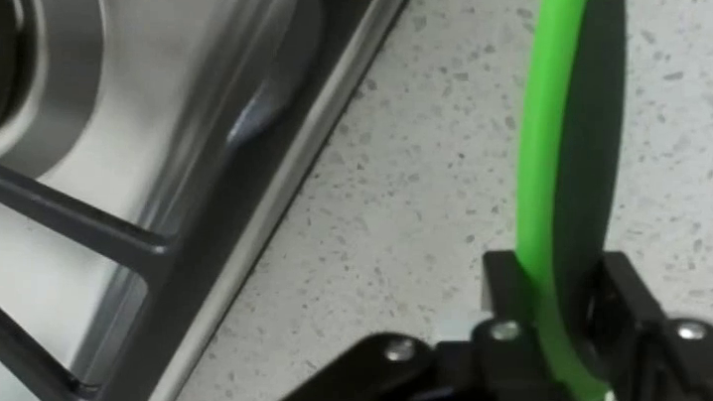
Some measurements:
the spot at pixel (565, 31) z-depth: 5.2 in
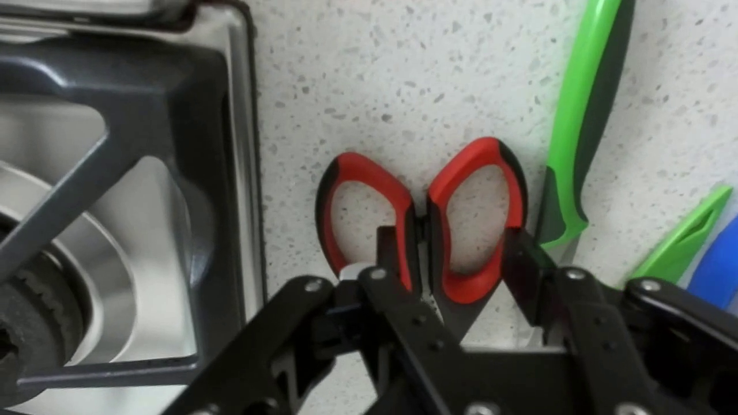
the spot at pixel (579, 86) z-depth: 6.2 in
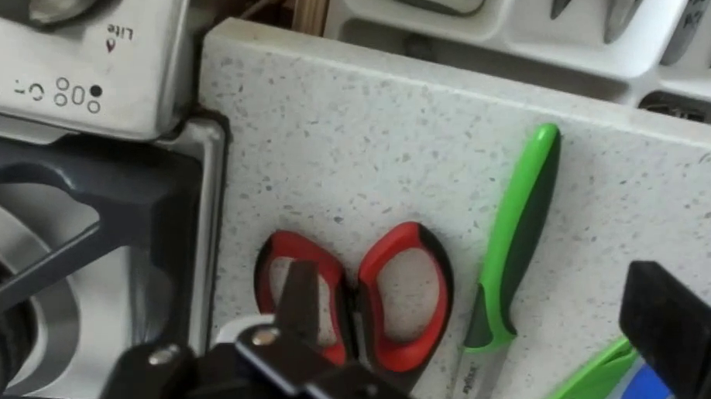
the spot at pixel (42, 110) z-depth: 8.0 in
